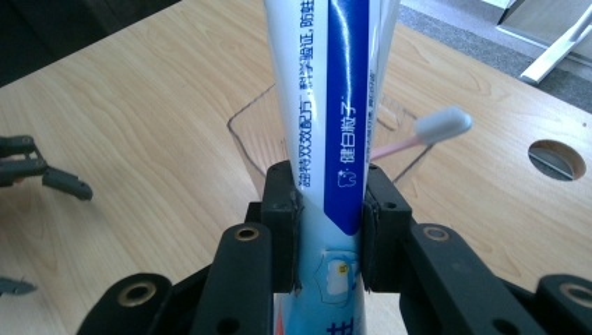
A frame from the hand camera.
**Question:** Give the pixel coordinates of a blue-and-white toothpaste tube.
**Answer:** (333, 126)

